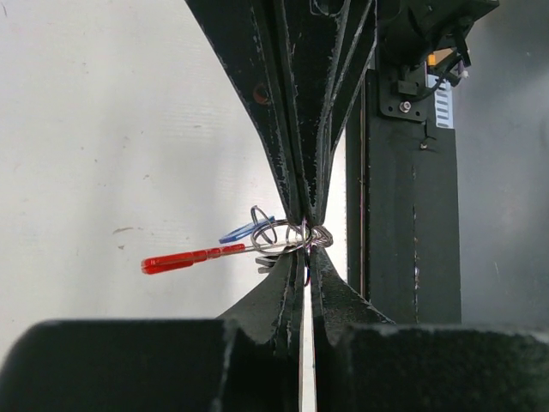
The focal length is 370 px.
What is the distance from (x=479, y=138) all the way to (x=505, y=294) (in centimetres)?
21.5

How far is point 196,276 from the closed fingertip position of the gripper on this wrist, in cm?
25.1

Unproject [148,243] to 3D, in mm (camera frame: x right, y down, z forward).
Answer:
(-120, 36, 373)

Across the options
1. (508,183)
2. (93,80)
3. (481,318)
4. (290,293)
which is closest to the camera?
(290,293)

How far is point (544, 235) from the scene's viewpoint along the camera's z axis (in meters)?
0.494

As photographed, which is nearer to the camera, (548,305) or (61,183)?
(61,183)

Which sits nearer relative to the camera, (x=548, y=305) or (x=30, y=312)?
(x=30, y=312)

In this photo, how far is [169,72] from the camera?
15.80 inches

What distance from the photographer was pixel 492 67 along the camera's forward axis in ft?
1.688

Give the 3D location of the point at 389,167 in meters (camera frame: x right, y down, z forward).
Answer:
(0.143, -0.047, 0.448)

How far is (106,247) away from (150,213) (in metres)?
0.050

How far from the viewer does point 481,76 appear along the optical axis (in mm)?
507

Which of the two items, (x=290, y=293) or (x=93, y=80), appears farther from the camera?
(x=93, y=80)

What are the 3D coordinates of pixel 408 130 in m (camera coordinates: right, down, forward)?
(0.172, -0.097, 0.462)

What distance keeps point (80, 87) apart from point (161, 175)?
0.113 meters

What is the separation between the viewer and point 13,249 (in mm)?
347

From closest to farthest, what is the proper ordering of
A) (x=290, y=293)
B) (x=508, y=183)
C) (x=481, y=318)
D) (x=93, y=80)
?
(x=290, y=293) < (x=93, y=80) < (x=481, y=318) < (x=508, y=183)

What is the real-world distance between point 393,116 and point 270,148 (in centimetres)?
37.4

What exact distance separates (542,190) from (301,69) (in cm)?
55.9

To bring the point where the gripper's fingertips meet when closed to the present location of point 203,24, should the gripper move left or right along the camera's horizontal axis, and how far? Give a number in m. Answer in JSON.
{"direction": "left", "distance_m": 0.032}

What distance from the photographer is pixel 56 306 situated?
0.348 meters

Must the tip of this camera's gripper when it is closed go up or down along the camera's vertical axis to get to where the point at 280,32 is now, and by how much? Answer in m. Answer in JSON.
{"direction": "up", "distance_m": 0.064}

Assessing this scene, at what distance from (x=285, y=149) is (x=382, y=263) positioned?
343mm

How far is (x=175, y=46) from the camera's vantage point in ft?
1.336

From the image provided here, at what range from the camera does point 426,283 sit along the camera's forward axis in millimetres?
436

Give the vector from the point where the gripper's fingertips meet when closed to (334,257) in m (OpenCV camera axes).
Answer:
(0.054, 0.037, 0.263)

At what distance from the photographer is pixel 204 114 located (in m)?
0.403
